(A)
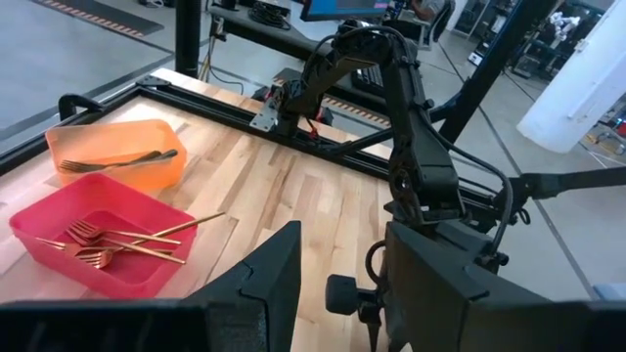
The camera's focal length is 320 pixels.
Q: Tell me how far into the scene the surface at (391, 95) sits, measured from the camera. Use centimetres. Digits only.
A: 42.2
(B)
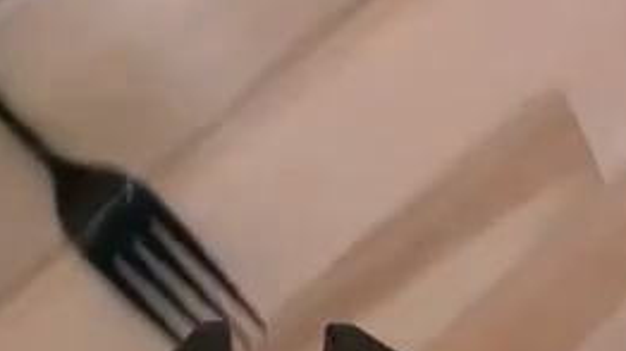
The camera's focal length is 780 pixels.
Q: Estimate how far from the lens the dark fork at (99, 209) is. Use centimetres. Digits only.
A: 18.4
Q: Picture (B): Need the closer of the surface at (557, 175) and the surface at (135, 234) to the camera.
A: surface at (135, 234)
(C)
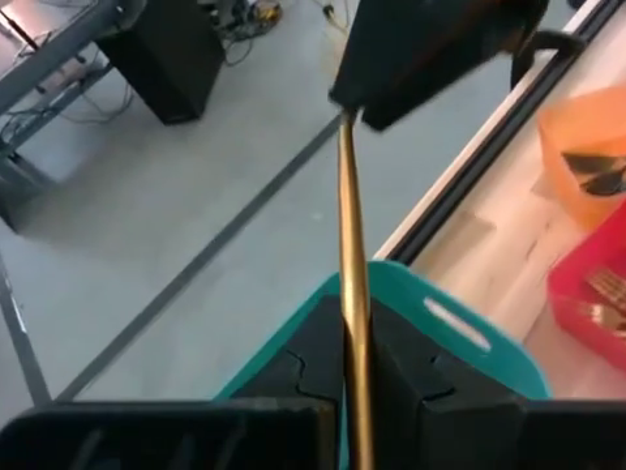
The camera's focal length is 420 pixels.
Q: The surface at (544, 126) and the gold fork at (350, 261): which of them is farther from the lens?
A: surface at (544, 126)
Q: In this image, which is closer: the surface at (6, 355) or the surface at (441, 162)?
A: surface at (441, 162)
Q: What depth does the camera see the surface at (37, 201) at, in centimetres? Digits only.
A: 253.7
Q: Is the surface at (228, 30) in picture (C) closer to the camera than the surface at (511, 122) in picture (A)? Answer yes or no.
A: Yes.
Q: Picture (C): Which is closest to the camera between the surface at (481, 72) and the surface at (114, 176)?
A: surface at (481, 72)
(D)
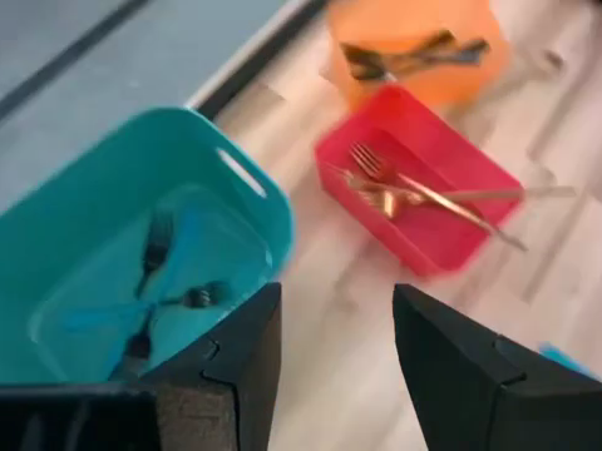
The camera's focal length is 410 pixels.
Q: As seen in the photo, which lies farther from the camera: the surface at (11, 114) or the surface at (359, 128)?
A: surface at (11, 114)
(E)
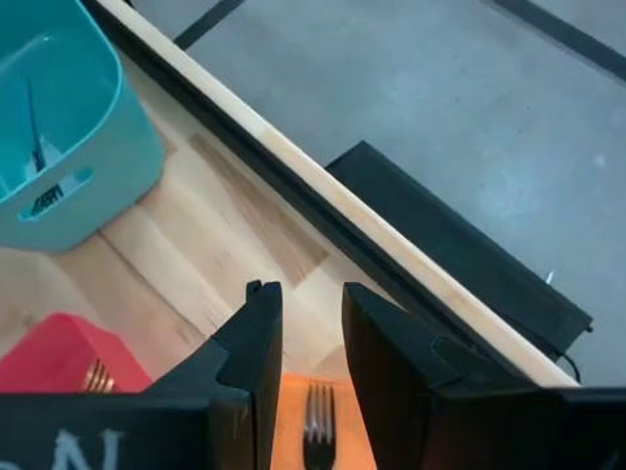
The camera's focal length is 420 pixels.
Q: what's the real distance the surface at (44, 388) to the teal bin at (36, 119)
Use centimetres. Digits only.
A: 26.8
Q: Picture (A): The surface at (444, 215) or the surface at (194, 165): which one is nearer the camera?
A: surface at (444, 215)
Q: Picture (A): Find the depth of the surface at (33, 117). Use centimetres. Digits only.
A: 183.9
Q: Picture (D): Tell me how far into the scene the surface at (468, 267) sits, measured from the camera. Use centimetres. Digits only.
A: 43.4
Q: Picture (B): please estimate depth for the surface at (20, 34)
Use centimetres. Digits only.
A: 16.7
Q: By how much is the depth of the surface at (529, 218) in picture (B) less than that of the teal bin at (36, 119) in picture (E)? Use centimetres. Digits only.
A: 17.2
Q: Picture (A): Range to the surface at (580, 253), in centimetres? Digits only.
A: 249.2
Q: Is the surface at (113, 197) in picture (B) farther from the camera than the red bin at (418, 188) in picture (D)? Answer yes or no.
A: No.
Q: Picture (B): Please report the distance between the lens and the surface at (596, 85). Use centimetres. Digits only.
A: 24.4
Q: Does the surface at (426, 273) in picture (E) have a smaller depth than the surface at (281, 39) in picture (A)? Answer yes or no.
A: Yes.
